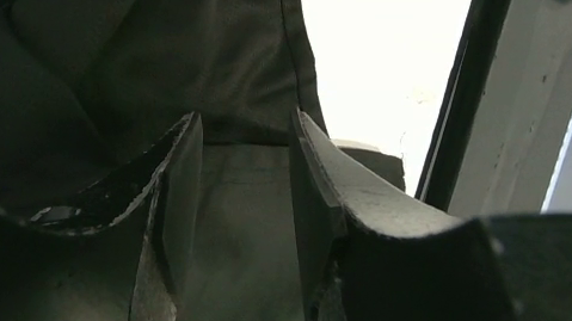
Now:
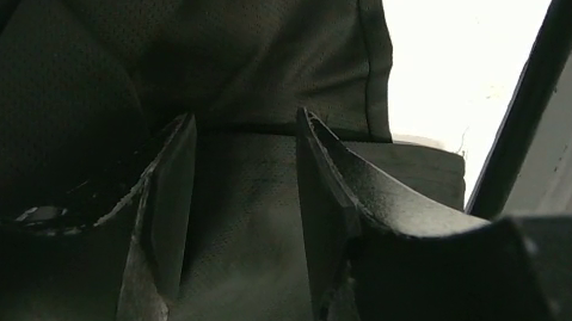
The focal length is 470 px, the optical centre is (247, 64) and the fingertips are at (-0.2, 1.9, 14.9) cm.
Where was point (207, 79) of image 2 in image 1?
[151, 95]
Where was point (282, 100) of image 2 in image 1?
[227, 112]
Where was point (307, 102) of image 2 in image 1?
[249, 113]
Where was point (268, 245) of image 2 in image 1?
[224, 244]
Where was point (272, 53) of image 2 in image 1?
[213, 71]
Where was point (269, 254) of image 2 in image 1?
[226, 253]
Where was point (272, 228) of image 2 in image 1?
[229, 228]
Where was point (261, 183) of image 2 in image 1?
[214, 190]
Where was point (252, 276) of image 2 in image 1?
[211, 272]
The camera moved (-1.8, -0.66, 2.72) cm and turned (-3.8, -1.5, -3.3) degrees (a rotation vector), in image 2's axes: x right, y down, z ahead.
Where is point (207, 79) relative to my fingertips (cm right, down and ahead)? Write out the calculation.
In image 1: (151, 95)
Lens distortion: small
Without the rotation = (151, 95) rotated by (3.8, 1.5, 3.3) degrees = (163, 59)
Parallax in x = 163 − 207 = -44 px
Pixels from centre = 163 − 247 = -84 px
Depth = (focal length × move right − pixels from centre × move ahead) ÷ parallax = (470 × (-1.8) − (-84) × 2.72) ÷ (-44) = (-846 − (-228.48)) ÷ (-44) = -617.52 ÷ (-44) = 14.0 cm
Right of the camera = (x − centre x) × depth ÷ focal length = (207 − 247) × 14.0 ÷ 470 = -1.2 cm
Down from the camera = (y − centre y) × depth ÷ focal length = (79 − 64) × 14.0 ÷ 470 = 0.4 cm
From the fingertips = (right, down, depth) − fingertips = (-1.2, 0.4, 14.0) − (-0.2, 1.9, 14.9) = (-1.0, -1.5, -0.9) cm
Between the fingers? maybe
